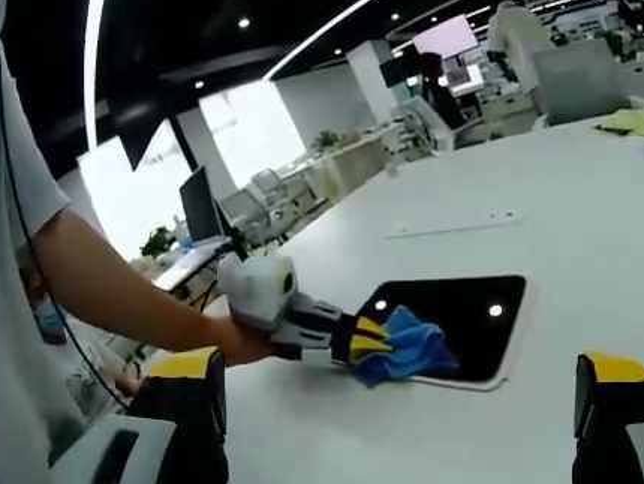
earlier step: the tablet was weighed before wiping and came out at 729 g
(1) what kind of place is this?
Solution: an office with desks and chairs
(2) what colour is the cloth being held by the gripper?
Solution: the cloth is blue.
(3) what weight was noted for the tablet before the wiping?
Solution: 729 g
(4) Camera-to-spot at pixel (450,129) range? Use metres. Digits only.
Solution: 1.991
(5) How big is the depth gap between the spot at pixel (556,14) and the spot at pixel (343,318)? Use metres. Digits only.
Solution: 3.135
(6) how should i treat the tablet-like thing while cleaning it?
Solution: wipe its glossy surface gently and don't press hard, so it doesn't get scratched or slide around.
